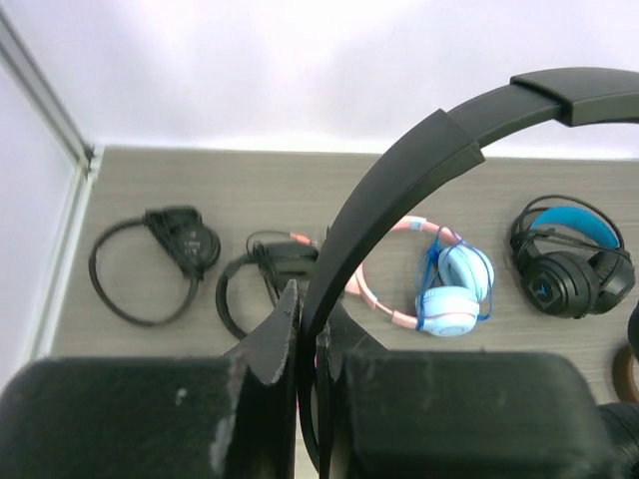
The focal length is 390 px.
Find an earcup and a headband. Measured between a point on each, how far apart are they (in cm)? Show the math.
Earcup: pixel (449, 308), depth ≈ 52.7 cm
Headband: pixel (442, 147), depth ≈ 7.8 cm
Gap across the image ≈ 18.6 cm
Depth gap = 52.7 − 7.8 = 44.9 cm
Distance = √(gap across the image² + depth gap²) = √(18.6² + 44.9²) = 48.6 cm
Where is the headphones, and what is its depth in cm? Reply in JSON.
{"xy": [564, 284], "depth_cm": 54.5}
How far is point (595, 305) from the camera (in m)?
0.56
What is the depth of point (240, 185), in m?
0.67
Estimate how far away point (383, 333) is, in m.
0.58
